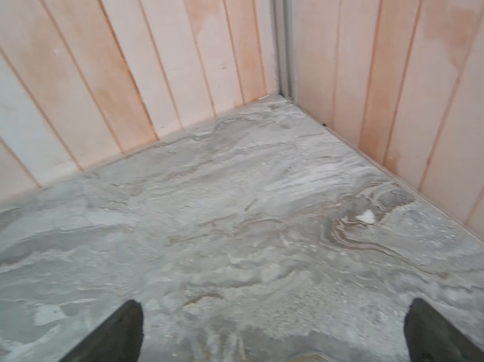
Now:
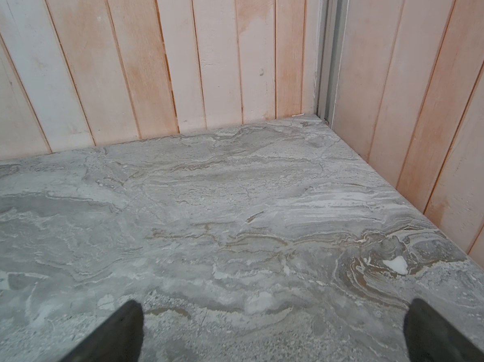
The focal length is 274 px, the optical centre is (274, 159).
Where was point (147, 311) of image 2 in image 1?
[187, 302]
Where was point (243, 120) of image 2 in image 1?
[215, 114]
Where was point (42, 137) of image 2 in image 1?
[27, 176]
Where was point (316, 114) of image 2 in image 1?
[280, 94]
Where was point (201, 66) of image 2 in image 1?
[165, 74]
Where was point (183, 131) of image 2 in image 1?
[162, 137]
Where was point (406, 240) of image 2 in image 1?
[371, 195]
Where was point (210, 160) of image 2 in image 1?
[196, 162]
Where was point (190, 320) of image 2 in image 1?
[223, 299]
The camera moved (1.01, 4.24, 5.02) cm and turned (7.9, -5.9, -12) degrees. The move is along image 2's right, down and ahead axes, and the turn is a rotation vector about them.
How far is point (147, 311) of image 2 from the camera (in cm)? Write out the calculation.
Match in image 1: (187, 302)
Lens distortion: small, but non-square pixels can throw off triangulation
Depth ≈ 22.0 cm
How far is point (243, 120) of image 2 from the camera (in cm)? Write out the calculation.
Match in image 1: (215, 114)
Lens distortion: small
With the camera's turn undone = (215, 114) rotated by (-7.9, 5.9, 12) degrees = (251, 144)
Shift in y = 144 - 120 = 24 px
Pixels from centre = 144 - 159 = -15 px
Depth = (focal length * move down - pixels from centre * move ahead) / shift = (274 * 4.24 - (-15) * 5.02) / 24 = (1161.76 - (-75.3)) / 24 = 1237.06 / 24 = 51.5 cm
